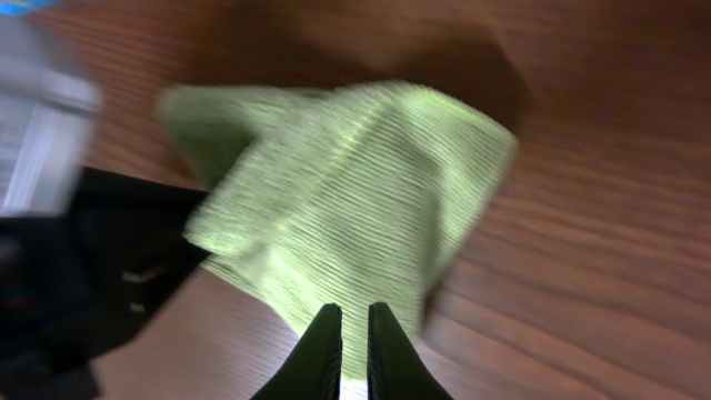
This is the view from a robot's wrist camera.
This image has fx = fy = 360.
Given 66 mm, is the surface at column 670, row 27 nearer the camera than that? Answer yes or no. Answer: No
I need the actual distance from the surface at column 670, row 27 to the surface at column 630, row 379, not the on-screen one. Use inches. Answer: 5.8 in
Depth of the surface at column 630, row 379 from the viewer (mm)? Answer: 160 mm
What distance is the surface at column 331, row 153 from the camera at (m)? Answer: 0.126 m
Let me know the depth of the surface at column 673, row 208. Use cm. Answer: 14.5 cm
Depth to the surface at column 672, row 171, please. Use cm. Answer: 14.4 cm
